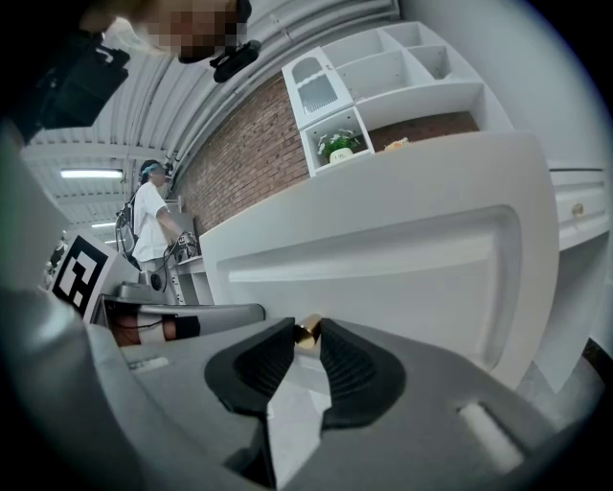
Camera distance of the small brass-coloured round knob at 307,333? Report lengths in feet.
=> 0.3 ft
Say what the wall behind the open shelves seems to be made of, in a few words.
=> It looks like brick.
How far away does the brick wall at 250,162 sit from the point where this was shot? Report lengths in feet.
=> 4.0 ft
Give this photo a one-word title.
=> Gripping
Camera distance of the spot at pixel 223,190? Report lengths in feet.
=> 4.8 ft
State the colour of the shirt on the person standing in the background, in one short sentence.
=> The shirt is white.
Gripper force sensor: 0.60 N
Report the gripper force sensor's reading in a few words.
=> 0.60 N
Which is further into the scene, the spot at pixel 204,216 or the spot at pixel 227,205?
=> the spot at pixel 204,216
